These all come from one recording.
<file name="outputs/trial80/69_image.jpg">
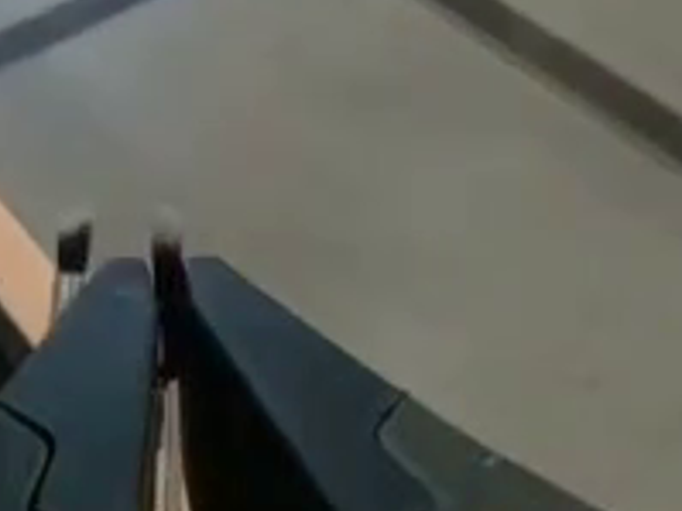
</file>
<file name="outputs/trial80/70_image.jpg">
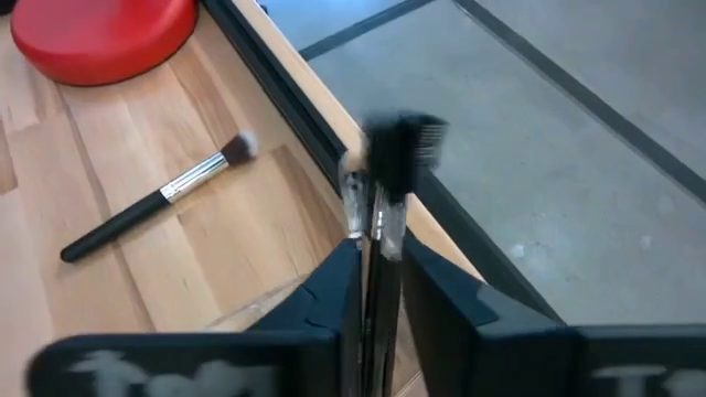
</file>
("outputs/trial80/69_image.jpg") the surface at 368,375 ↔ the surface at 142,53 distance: 5 feet
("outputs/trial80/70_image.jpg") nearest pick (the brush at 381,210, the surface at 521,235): the brush at 381,210
